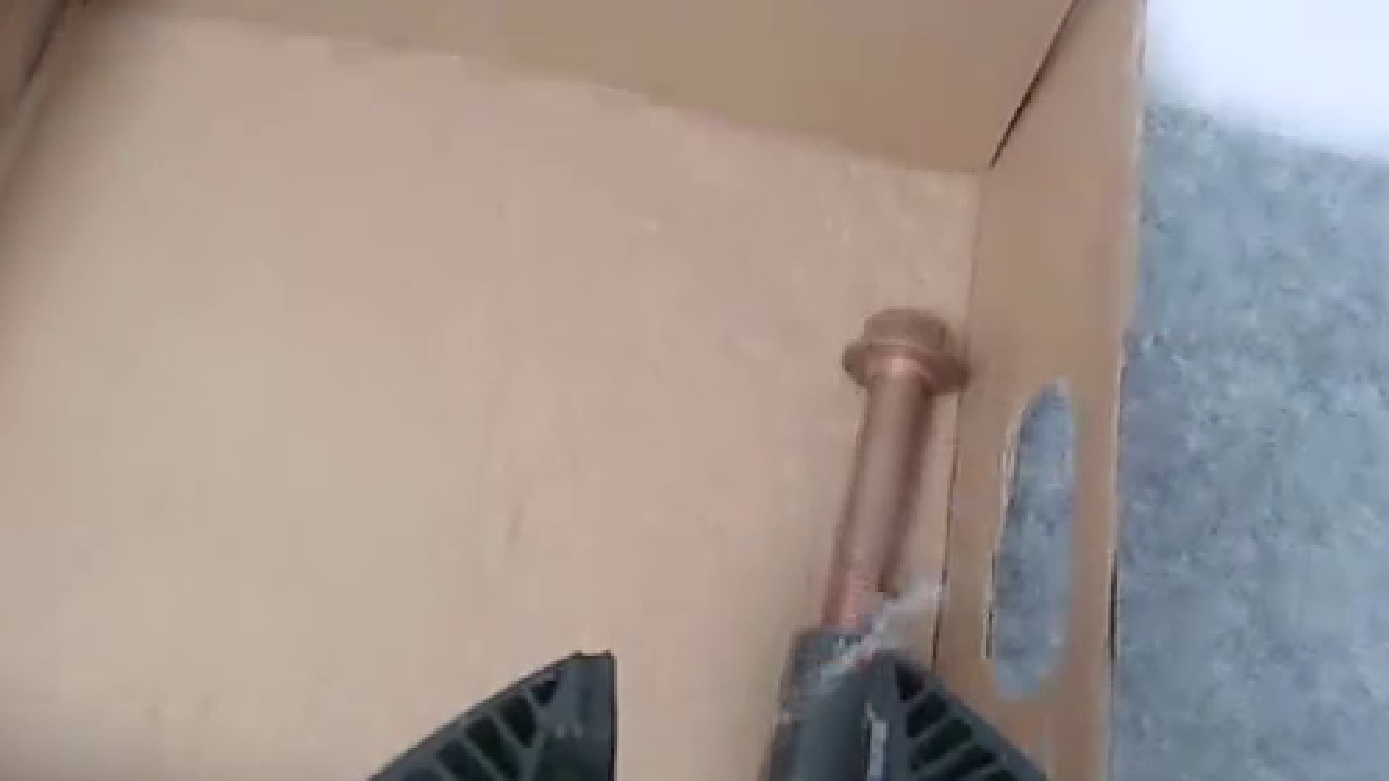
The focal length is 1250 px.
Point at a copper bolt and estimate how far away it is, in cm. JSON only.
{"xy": [901, 357], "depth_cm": 23.0}
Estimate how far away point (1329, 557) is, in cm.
23.0
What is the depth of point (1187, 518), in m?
0.230
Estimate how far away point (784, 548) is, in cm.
21.7
